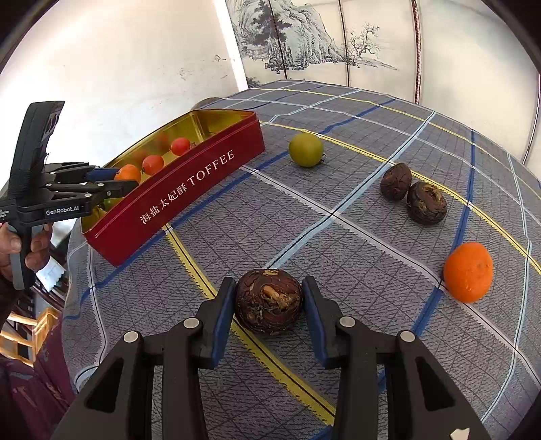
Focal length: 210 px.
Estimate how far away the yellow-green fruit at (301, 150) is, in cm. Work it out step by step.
Actual span ≈ 3.5 cm
Opposite edges: (288, 150), (323, 150)
Apparent span = 323 - 288 = 35 px
Depth = focal length × actual span / apparent span = 210 × 3.5 / 35 = 21.0 cm
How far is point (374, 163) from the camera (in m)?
0.200
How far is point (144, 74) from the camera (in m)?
1.013
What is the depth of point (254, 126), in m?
0.220
